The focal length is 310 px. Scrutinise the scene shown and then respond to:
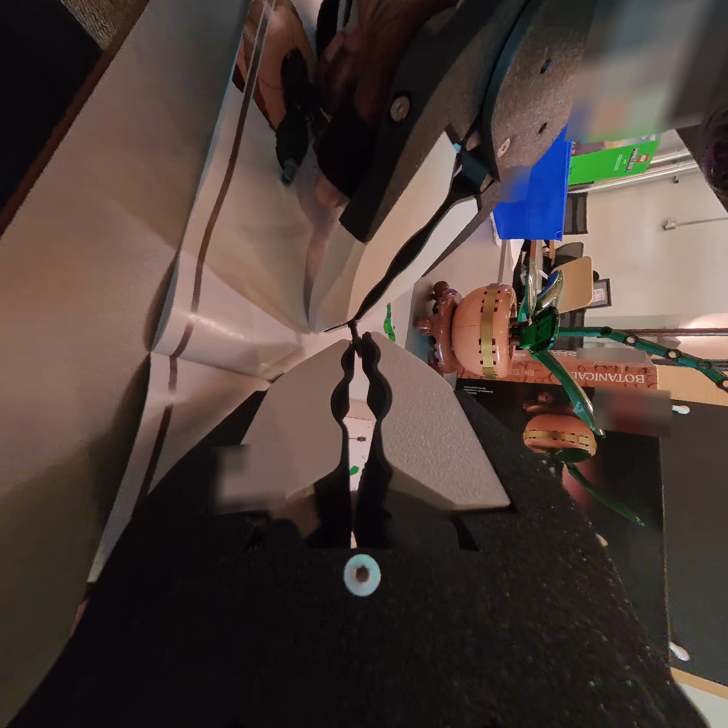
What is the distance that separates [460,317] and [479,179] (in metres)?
0.138

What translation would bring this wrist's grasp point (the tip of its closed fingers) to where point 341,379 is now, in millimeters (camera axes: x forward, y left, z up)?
(-44, 6, -15)

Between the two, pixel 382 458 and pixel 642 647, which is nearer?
pixel 642 647

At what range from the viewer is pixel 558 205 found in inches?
18.16

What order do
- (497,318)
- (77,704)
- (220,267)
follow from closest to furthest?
(77,704), (220,267), (497,318)

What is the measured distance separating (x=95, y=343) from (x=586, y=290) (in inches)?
85.59

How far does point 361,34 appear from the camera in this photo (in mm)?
112

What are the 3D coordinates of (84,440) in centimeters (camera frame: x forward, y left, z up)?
(8.1, 7.5, -2.0)

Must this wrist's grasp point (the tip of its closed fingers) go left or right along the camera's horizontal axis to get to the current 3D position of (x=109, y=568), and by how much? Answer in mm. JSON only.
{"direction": "left", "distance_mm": 43}

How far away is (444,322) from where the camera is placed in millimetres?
259

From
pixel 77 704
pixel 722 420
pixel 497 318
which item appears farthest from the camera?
pixel 722 420

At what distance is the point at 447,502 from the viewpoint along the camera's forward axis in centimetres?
6.4

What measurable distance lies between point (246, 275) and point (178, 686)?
114 mm

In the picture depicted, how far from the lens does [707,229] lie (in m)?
3.759

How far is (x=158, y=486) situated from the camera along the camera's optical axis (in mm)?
67

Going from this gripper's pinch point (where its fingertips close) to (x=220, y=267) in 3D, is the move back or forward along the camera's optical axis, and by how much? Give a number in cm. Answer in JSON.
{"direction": "back", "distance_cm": 3.2}

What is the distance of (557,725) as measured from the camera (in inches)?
1.43

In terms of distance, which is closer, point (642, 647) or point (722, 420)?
point (642, 647)

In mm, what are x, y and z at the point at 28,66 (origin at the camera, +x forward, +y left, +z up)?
(72, 79, 70)

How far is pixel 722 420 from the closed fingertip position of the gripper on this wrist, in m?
0.493

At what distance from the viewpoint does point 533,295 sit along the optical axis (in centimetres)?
23.5

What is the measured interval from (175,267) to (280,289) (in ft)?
0.143

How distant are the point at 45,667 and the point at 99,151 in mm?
133

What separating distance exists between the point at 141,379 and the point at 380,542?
153mm

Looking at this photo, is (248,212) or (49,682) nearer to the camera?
(49,682)

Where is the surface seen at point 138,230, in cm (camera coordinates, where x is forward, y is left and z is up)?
(9.0, 6.6, 3.9)

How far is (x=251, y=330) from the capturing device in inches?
4.87
